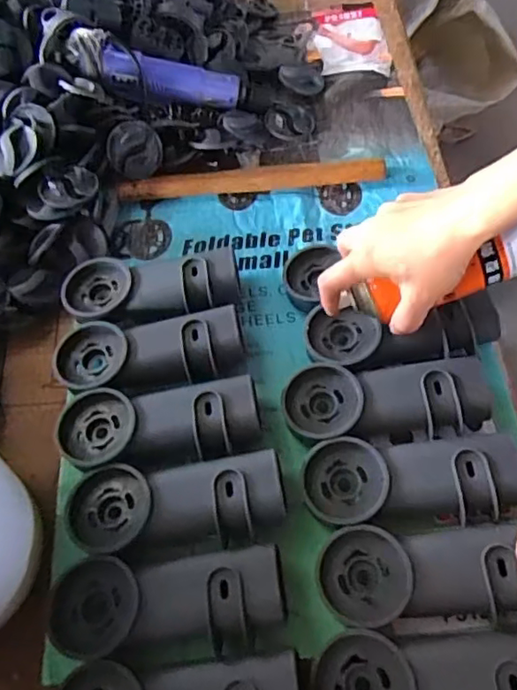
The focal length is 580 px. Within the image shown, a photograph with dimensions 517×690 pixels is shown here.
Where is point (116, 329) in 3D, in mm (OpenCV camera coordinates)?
(-127, -14, 516)

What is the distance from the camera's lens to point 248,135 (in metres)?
0.663

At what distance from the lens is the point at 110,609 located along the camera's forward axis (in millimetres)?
405

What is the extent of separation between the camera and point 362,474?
1.451 ft

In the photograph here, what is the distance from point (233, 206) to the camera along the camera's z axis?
62.6 centimetres

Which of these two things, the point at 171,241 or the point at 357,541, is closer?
the point at 357,541

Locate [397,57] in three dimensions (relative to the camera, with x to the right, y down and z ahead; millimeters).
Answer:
(181, -376, 750)

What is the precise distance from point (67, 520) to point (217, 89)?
0.499 metres

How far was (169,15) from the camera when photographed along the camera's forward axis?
0.719 meters

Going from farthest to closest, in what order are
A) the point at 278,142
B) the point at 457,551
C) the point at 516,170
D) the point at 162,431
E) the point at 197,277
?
the point at 278,142 > the point at 197,277 > the point at 162,431 > the point at 457,551 > the point at 516,170

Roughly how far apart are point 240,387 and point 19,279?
0.266 meters

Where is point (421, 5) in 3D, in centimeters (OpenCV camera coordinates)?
(34.8, -72.5, 122.7)

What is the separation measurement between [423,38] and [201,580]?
50.86 inches

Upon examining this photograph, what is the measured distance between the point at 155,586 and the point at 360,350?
24.6 cm

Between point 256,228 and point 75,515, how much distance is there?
0.334 metres

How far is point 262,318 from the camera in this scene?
0.553 meters

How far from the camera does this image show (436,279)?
403mm

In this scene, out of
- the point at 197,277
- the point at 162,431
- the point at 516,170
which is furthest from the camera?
the point at 197,277

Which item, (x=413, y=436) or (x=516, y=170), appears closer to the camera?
(x=516, y=170)

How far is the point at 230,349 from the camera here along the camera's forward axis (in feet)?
1.618

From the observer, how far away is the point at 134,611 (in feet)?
1.310

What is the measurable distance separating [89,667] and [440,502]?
270 millimetres

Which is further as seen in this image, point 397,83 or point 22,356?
point 397,83
